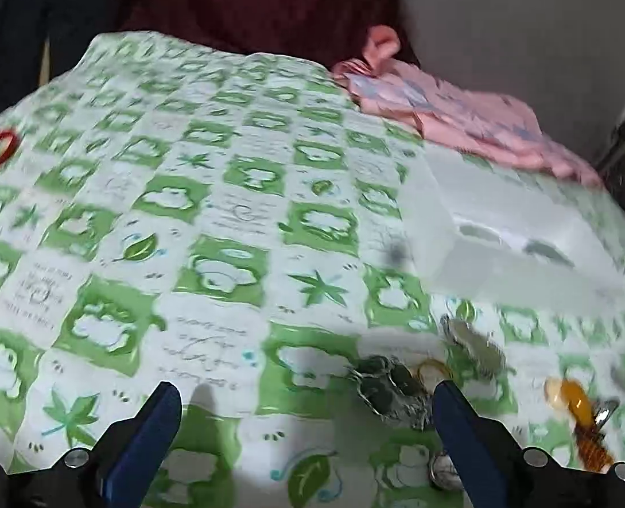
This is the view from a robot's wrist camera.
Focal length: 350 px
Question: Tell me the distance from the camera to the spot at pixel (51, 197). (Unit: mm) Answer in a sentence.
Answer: The depth of the spot at pixel (51, 197) is 185mm.

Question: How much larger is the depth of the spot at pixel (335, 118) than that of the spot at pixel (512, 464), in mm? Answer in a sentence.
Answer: How much farther the spot at pixel (335, 118) is than the spot at pixel (512, 464) from the camera: 290mm.

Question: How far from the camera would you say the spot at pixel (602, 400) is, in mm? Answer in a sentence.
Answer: From the viewpoint of this photo, the spot at pixel (602, 400) is 168mm away.

